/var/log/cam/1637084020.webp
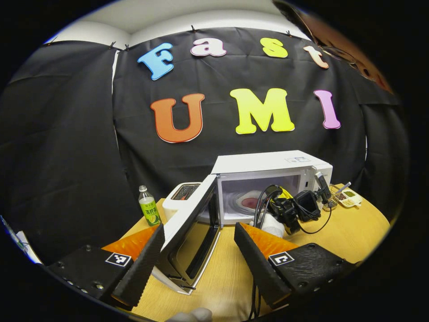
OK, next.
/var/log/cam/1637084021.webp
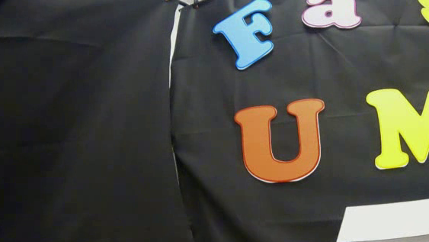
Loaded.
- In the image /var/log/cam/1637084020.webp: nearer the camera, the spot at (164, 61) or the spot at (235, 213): The spot at (235, 213).
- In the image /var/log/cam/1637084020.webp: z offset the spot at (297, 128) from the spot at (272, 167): 31 centimetres.
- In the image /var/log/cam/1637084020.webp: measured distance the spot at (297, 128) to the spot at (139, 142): 89 centimetres.
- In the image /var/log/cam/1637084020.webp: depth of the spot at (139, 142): 71 centimetres.
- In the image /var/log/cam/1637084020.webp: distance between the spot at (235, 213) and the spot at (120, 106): 88 centimetres.
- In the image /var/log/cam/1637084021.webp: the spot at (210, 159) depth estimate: 84 centimetres.
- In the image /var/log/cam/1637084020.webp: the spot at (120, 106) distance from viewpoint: 67 centimetres.
